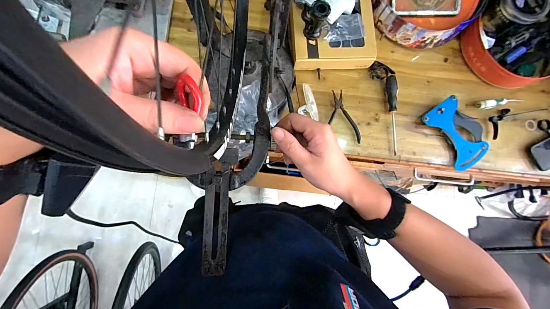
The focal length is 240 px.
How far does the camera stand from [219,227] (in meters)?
0.287

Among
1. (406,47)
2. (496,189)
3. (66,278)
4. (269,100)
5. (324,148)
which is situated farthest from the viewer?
(496,189)

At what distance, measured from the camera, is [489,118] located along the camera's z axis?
2.281 feet

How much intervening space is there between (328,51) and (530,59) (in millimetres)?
588

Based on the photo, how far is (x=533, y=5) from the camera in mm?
627

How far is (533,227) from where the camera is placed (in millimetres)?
1558

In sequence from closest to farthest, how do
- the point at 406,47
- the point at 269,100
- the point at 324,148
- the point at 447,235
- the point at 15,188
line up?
the point at 15,188
the point at 324,148
the point at 447,235
the point at 269,100
the point at 406,47

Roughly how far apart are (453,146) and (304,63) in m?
0.480

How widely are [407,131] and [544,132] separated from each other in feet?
1.329

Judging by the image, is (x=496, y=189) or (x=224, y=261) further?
(x=496, y=189)

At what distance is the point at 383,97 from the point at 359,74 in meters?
0.096

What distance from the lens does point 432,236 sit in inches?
12.09

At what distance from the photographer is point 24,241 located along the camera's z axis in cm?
128.0

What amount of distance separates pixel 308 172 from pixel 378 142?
0.465m

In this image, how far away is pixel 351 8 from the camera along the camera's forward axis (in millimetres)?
625

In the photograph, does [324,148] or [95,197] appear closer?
[324,148]

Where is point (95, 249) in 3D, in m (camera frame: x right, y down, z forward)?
(-1.023, 0.539, 1.352)

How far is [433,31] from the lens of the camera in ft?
2.087

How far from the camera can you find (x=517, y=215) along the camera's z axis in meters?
1.526

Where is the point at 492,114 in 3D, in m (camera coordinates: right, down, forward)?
(0.636, -0.116, 0.695)

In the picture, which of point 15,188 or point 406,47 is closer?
point 15,188

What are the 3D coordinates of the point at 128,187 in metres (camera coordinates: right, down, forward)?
(-0.870, 0.196, 1.409)

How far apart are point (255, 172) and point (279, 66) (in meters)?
0.432
